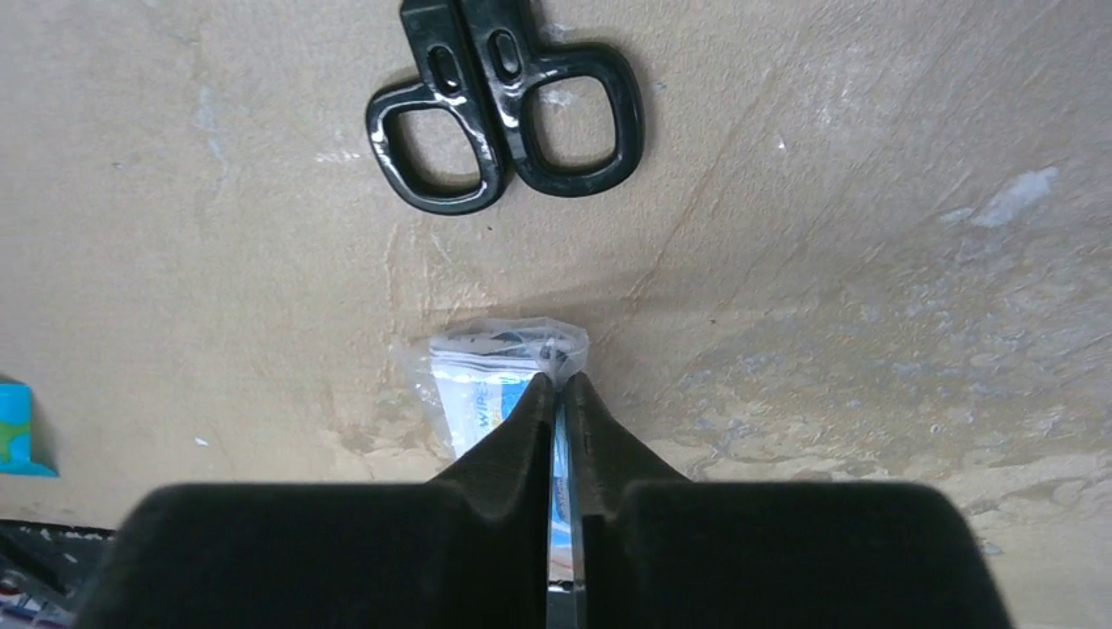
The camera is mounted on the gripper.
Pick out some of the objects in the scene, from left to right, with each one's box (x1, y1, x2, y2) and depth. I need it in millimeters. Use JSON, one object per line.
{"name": "turquoise plastic packet", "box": [0, 384, 58, 477], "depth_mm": 242}
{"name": "black-handled scissors", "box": [366, 0, 644, 215], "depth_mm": 117}
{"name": "turquoise plastic packet", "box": [426, 318, 589, 582], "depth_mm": 163}

